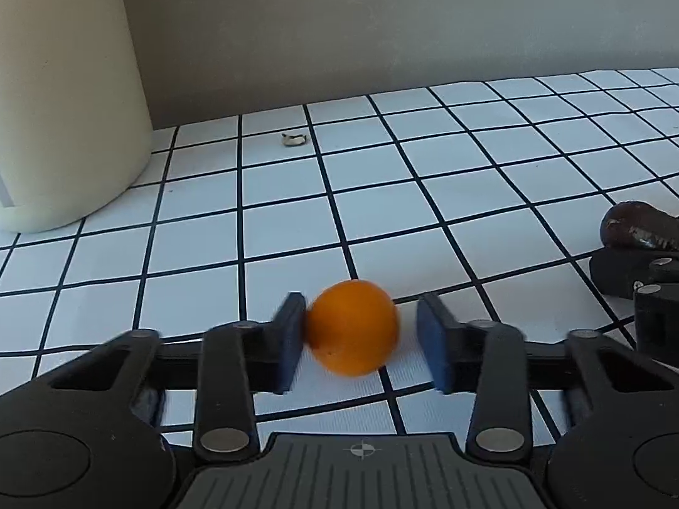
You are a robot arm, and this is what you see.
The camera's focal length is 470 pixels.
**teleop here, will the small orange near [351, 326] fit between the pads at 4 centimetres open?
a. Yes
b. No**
a

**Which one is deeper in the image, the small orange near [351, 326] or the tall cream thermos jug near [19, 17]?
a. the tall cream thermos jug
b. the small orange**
a

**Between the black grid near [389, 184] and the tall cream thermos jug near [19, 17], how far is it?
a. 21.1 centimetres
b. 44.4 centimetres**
a

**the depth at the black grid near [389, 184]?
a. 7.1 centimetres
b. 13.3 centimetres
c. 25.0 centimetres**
c

